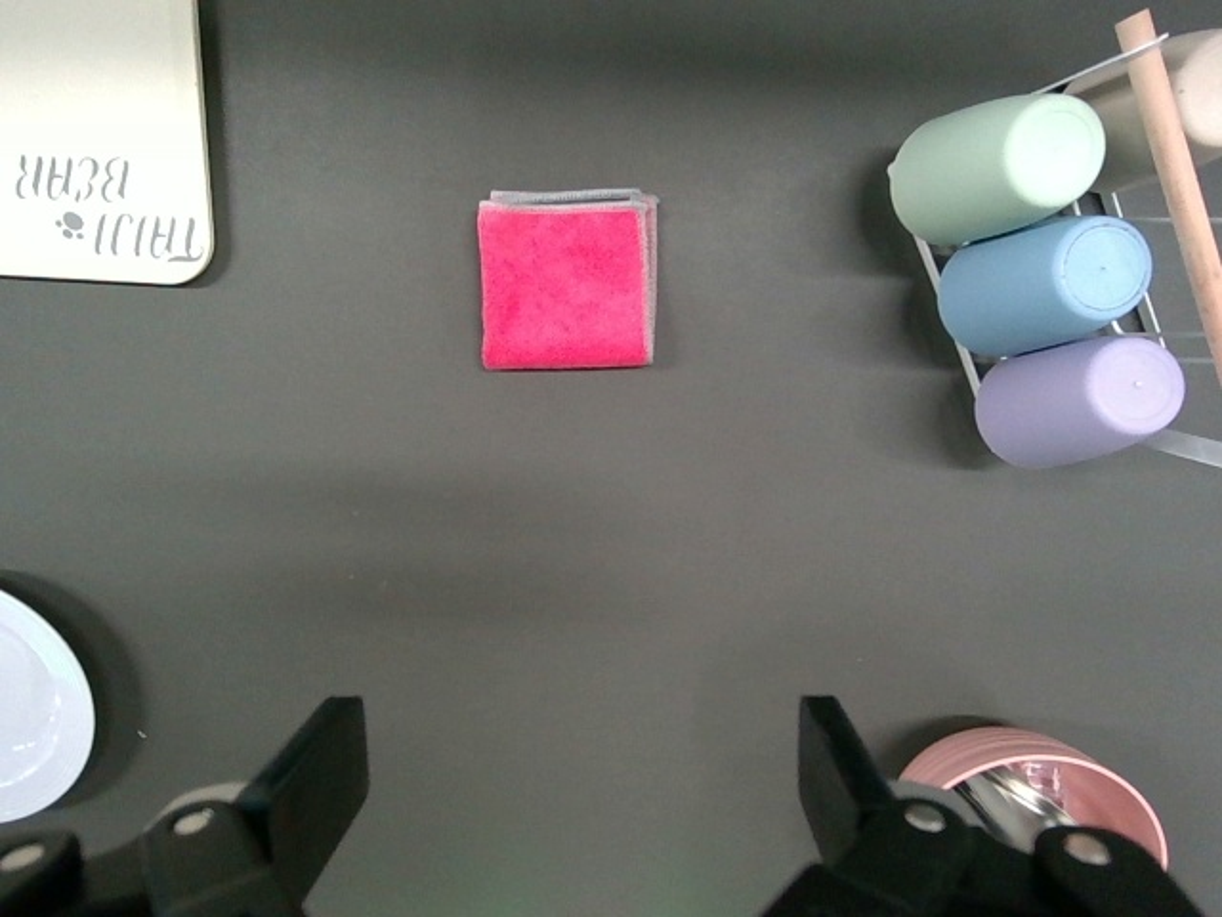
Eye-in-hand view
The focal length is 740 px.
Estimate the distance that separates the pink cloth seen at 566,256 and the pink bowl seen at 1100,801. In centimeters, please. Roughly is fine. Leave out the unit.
54
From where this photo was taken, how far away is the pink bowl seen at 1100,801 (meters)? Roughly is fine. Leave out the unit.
0.53
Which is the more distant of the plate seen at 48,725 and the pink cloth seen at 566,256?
plate
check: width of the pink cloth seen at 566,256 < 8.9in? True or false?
True.
